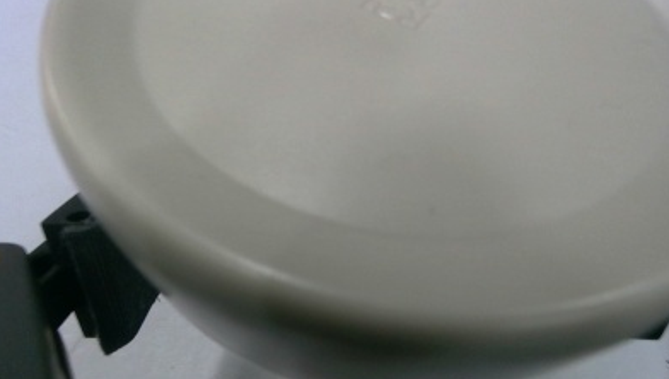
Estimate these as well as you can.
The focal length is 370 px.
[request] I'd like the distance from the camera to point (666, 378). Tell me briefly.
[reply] Looking through the camera, point (666, 378) is about 132 mm away.
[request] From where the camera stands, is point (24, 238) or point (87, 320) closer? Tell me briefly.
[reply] Between point (24, 238) and point (87, 320), the one that comes first in depth is point (87, 320).
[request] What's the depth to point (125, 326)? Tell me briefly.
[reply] Point (125, 326) has a depth from the camera of 76 mm.
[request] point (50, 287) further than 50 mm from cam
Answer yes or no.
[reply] Yes
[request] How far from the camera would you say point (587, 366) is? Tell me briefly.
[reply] The camera is separated from point (587, 366) by 131 mm.
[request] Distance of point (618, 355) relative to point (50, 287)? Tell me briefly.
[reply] Between point (50, 287) and point (618, 355), the distance is 176 mm.
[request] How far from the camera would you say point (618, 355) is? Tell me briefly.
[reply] Point (618, 355) sits 134 mm from the camera.
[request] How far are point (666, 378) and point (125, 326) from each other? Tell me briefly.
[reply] The distance of point (666, 378) from point (125, 326) is about 176 mm.
